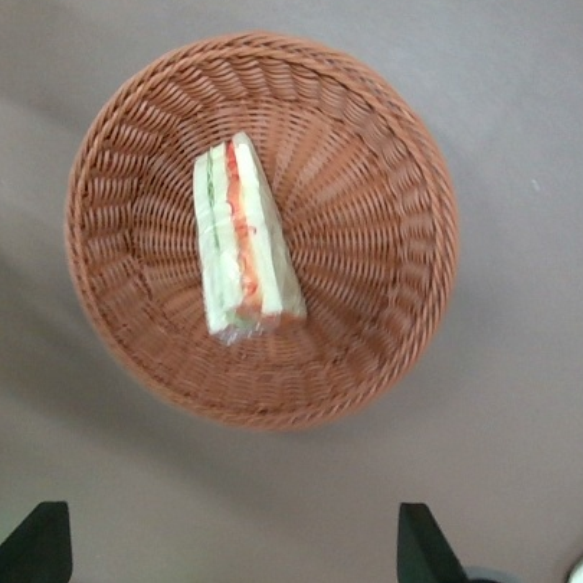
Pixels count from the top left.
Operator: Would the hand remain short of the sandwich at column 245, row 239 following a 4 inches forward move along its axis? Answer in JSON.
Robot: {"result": true}
